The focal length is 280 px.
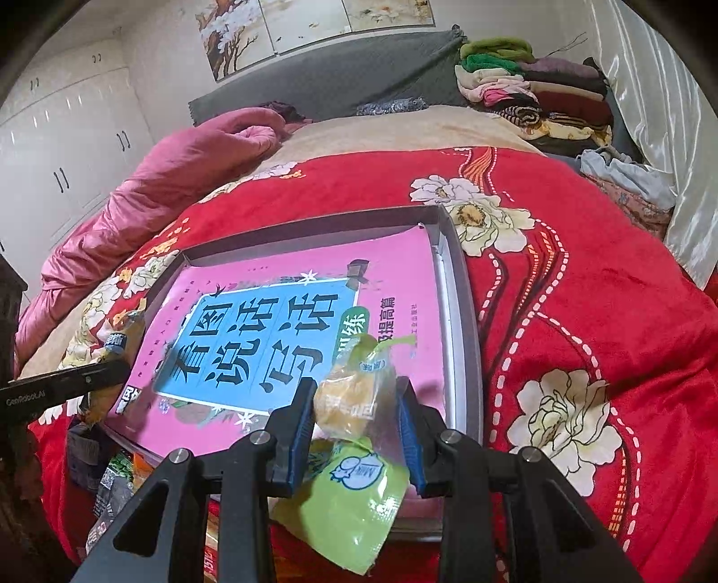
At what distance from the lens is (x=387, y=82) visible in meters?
1.319

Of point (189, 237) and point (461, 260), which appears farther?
point (189, 237)

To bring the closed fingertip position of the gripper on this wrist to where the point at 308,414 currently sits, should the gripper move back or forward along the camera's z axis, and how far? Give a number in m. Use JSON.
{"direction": "back", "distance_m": 0.037}

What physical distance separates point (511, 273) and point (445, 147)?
18.11 inches

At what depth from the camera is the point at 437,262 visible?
0.640 ft

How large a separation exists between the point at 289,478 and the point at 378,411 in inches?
1.64

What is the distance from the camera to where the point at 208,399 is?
16.3cm

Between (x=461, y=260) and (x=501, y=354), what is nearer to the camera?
(x=501, y=354)

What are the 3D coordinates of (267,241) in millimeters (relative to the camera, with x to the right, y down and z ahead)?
(-91, -75, 268)

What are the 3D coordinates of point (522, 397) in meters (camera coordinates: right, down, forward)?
(0.085, 0.042, 0.117)

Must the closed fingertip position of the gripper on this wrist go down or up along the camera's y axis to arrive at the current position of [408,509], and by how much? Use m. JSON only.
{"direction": "down", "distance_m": 0.048}

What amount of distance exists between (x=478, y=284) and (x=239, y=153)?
2.791ft

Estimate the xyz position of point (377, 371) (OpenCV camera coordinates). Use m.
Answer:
(0.008, 0.022, 0.102)

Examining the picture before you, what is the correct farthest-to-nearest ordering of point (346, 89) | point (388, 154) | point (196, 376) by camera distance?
point (346, 89) → point (388, 154) → point (196, 376)

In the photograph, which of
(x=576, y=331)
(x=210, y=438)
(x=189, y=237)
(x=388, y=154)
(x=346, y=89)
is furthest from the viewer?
(x=346, y=89)

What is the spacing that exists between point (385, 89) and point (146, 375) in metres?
1.960

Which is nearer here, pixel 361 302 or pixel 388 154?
pixel 361 302

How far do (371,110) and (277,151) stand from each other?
828 millimetres

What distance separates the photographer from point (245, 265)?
10.67 inches

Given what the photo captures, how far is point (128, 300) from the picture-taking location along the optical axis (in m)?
0.263

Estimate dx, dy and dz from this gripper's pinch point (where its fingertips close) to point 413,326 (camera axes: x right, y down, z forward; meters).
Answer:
(0.034, -0.029, 0.038)

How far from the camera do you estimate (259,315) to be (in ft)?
0.685

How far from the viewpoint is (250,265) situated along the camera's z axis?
10.58 inches

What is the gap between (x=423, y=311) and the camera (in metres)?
0.171

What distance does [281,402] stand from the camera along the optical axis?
0.151 metres

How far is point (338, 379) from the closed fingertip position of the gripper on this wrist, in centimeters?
3.0

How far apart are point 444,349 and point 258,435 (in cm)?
10.9
